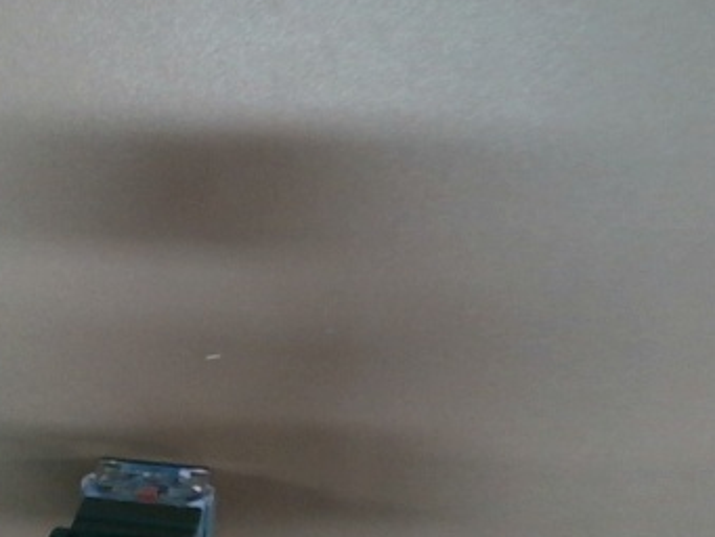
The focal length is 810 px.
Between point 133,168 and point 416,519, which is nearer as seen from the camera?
point 133,168

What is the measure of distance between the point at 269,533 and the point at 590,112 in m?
0.149

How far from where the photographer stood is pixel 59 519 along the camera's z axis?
230 millimetres

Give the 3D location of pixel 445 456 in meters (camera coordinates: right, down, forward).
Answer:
(0.025, 0.055, 0.240)

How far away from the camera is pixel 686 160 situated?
23.1 centimetres

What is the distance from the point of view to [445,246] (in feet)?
0.747

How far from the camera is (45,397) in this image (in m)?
0.223

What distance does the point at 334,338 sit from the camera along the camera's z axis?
0.229m

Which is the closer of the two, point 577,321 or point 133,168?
point 133,168

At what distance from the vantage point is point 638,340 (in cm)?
23.9

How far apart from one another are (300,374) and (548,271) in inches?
2.91

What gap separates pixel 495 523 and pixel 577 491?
1.00 inches

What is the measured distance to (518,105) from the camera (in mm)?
223

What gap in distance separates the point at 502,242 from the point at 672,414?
0.072m

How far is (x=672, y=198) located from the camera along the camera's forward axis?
9.14 inches

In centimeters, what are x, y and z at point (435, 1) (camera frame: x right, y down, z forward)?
(1.9, -6.8, 21.5)

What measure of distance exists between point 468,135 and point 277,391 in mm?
87

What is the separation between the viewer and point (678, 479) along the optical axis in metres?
0.249

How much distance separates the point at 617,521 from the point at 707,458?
3.1cm

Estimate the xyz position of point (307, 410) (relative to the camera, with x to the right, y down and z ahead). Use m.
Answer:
(-0.015, 0.041, 0.232)
